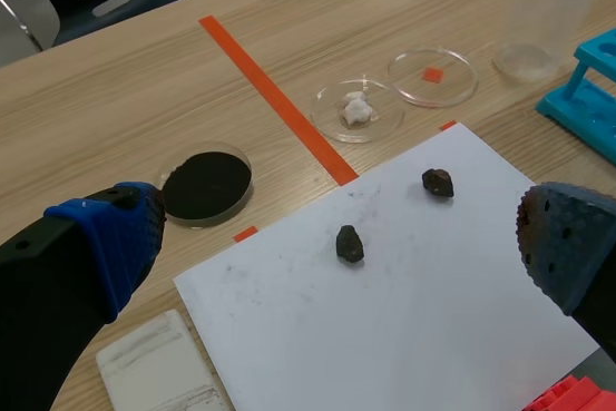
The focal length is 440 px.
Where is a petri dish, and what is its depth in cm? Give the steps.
Location: (432, 77)
Edges: (388, 77), (477, 77)
Size in the image = 477 − 388 = 89 px
Actual size ≈ 9.2 cm
Depth = focal length × actual size ÷ size in the image = 440 × 9.2 ÷ 89 = 45.5 cm
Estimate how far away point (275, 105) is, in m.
0.452
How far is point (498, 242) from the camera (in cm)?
34.2
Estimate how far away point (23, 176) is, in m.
0.418
